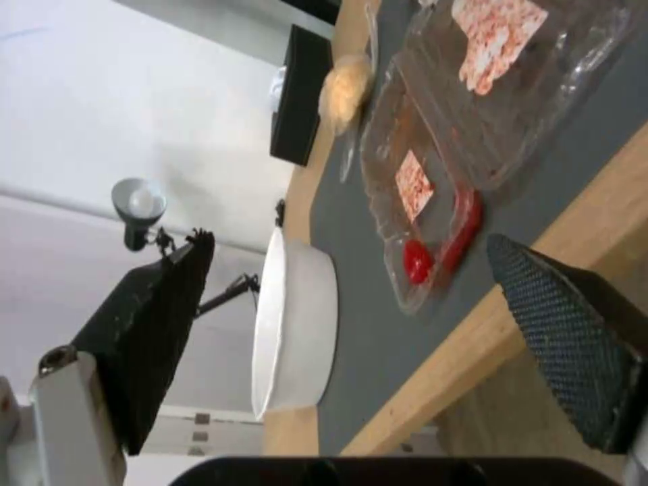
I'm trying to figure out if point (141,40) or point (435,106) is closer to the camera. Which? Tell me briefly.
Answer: Point (435,106).
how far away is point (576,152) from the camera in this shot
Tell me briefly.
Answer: Approximately 19.0cm.
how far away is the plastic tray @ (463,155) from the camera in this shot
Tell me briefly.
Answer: About 26.0cm from the camera.
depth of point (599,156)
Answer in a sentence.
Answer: Point (599,156) sits about 17.8cm away.
